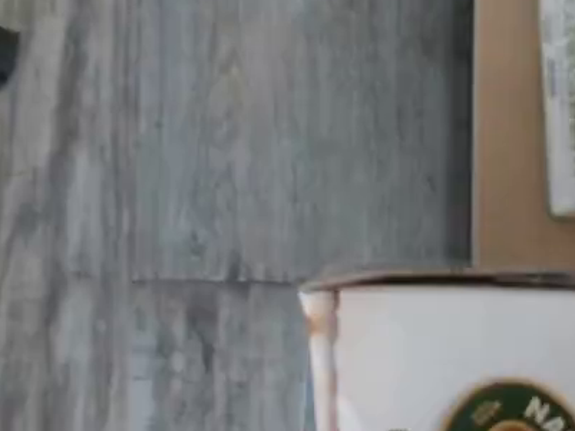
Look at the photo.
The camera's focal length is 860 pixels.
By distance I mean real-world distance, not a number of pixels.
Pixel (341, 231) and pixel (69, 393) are 157 mm apart.
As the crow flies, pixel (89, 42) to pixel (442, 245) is 211 mm.
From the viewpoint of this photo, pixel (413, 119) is 442 mm away.
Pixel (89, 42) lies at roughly 454 mm from the camera.
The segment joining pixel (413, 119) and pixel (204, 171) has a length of 111 mm.
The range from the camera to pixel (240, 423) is 428 mm.
